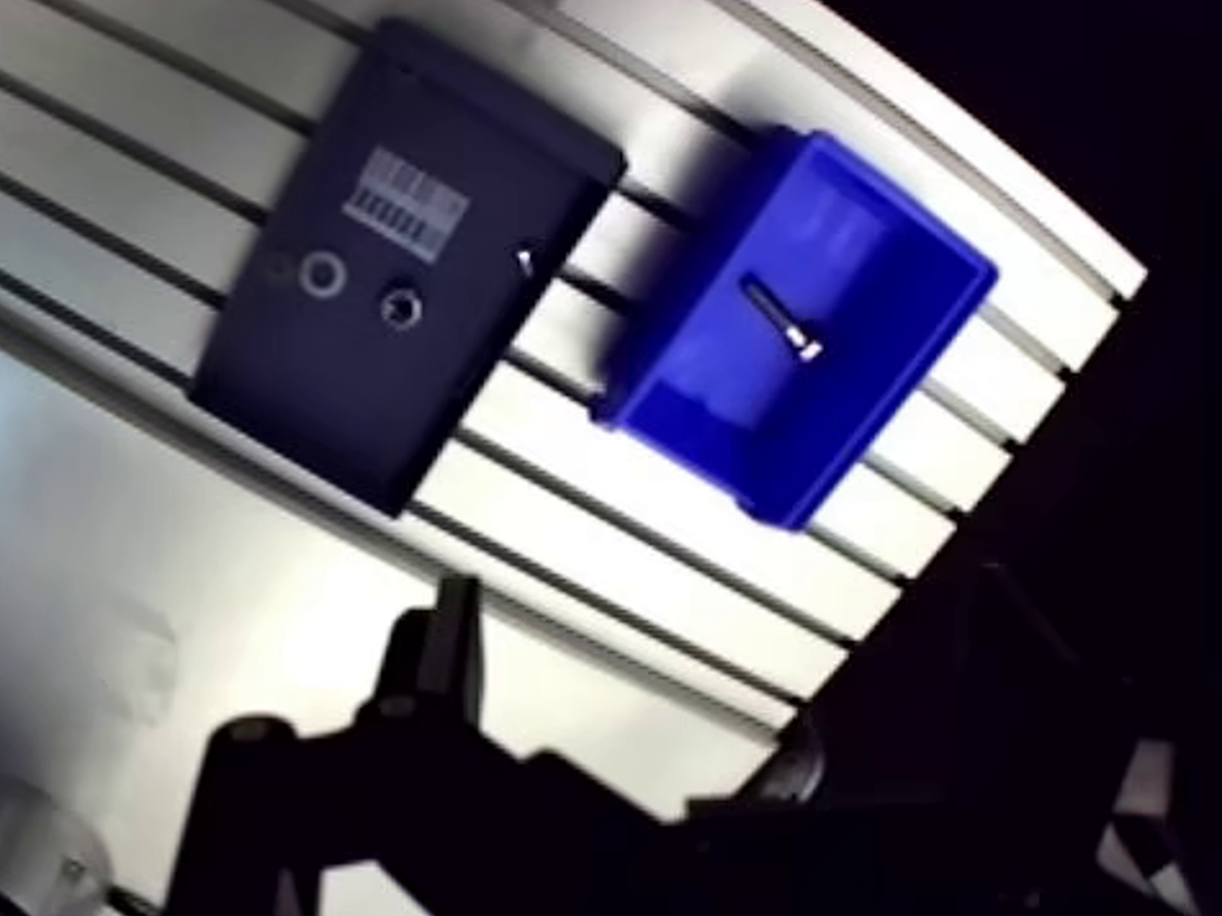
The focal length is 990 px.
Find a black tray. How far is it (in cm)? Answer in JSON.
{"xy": [356, 412], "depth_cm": 49.2}
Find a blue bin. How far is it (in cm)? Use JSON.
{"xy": [701, 412], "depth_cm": 48.4}
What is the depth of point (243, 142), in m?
0.437
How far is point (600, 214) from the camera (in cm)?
45.0
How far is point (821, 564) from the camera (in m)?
0.531
